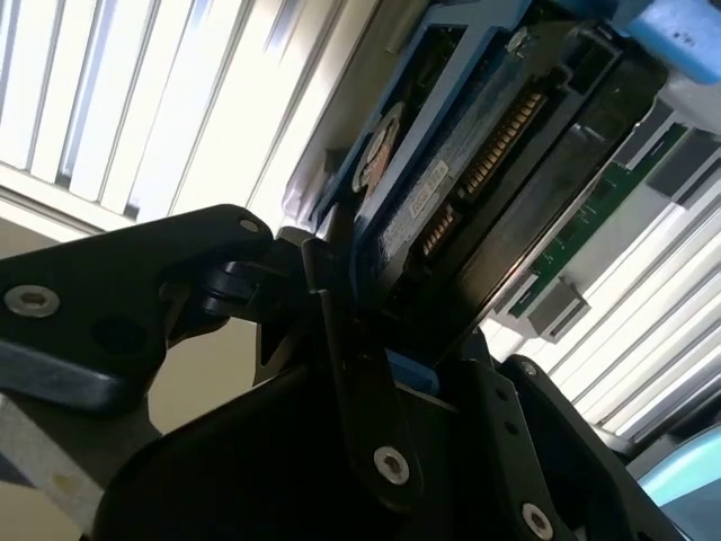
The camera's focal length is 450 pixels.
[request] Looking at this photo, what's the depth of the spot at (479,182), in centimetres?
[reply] 10.1 centimetres
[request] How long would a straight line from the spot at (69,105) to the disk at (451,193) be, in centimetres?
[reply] 23.8 centimetres
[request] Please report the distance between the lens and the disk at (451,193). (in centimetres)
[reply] 10.5 centimetres
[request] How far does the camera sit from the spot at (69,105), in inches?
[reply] 9.5 inches
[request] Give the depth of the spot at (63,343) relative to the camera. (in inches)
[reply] 2.5 inches
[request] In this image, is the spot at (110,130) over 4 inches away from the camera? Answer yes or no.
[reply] Yes
